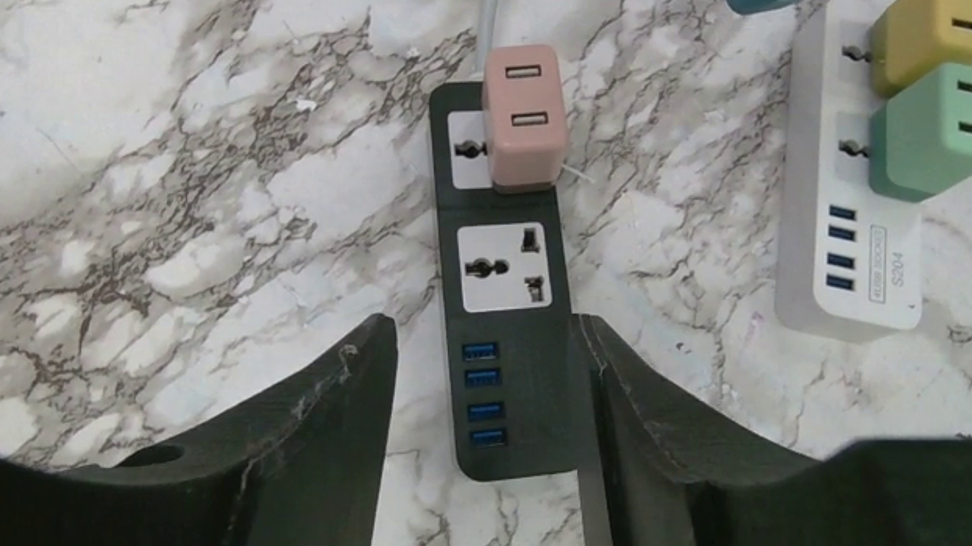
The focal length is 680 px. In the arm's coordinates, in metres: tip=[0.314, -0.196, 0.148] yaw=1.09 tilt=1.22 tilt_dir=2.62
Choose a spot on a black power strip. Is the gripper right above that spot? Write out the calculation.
Black power strip: at (504, 284)
Where the gripper would land: (465, 394)
Offset right in the image ~ 0.014 m
Offset up in the image ~ 0.041 m
Image right, in the arm's axes = (cos(yaw), sin(yaw)) = (cos(1.09), sin(1.09)) = (0.462, 0.887)
Image up, in the arm's axes = (-sin(yaw), cos(yaw)) = (-0.887, 0.462)
Move = offset right * image right + offset up * image up = 0.014 * (0.462, 0.887) + 0.041 * (-0.887, 0.462) = (-0.030, 0.031) m
Goal = tip + move = (0.314, -0.196) + (-0.030, 0.031) = (0.284, -0.165) m
Length of the move = sqrt((-0.030)**2 + 0.031**2) = 0.043 m
Lined up (within 0.02 m)? 0.043 >= 0.02, so no
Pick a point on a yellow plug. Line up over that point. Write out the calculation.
Yellow plug: at (932, 28)
Where the gripper would land: (465, 394)
Offset right in the image ~ 0.181 m
Offset up in the image ~ 0.139 m
Image right, in the arm's axes = (cos(yaw), sin(yaw)) = (cos(1.09), sin(1.09)) = (0.462, 0.887)
Image up, in the arm's axes = (-sin(yaw), cos(yaw)) = (-0.887, 0.462)
Move = offset right * image right + offset up * image up = 0.181 * (0.462, 0.887) + 0.139 * (-0.887, 0.462) = (-0.040, 0.225) m
Goal = tip + move = (0.314, -0.196) + (-0.040, 0.225) = (0.274, 0.029) m
Length of the move = sqrt((-0.040)**2 + 0.225**2) = 0.229 m
Already lined up (within 0.02 m)? 0.229 >= 0.02, so no
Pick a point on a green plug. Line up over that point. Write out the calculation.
Green plug: at (936, 128)
Where the gripper would land: (465, 394)
Offset right in the image ~ 0.173 m
Offset up in the image ~ 0.094 m
Image right, in the arm's axes = (cos(yaw), sin(yaw)) = (cos(1.09), sin(1.09)) = (0.462, 0.887)
Image up, in the arm's axes = (-sin(yaw), cos(yaw)) = (-0.887, 0.462)
Move = offset right * image right + offset up * image up = 0.173 * (0.462, 0.887) + 0.094 * (-0.887, 0.462) = (-0.003, 0.197) m
Goal = tip + move = (0.314, -0.196) + (-0.003, 0.197) = (0.311, 0.001) m
Length of the move = sqrt((-0.003)**2 + 0.197**2) = 0.197 m
Already lined up (within 0.02 m)? 0.197 >= 0.02, so no
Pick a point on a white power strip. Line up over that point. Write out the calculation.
White power strip: at (849, 230)
Where the gripper would land: (465, 394)
Offset right in the image ~ 0.160 m
Offset up in the image ~ 0.069 m
Image right, in the arm's axes = (cos(yaw), sin(yaw)) = (cos(1.09), sin(1.09)) = (0.462, 0.887)
Image up, in the arm's axes = (-sin(yaw), cos(yaw)) = (-0.887, 0.462)
Move = offset right * image right + offset up * image up = 0.160 * (0.462, 0.887) + 0.069 * (-0.887, 0.462) = (0.013, 0.174) m
Goal = tip + move = (0.314, -0.196) + (0.013, 0.174) = (0.327, -0.022) m
Length of the move = sqrt(0.013**2 + 0.174**2) = 0.174 m
Already lined up (within 0.02 m)? 0.174 >= 0.02, so no
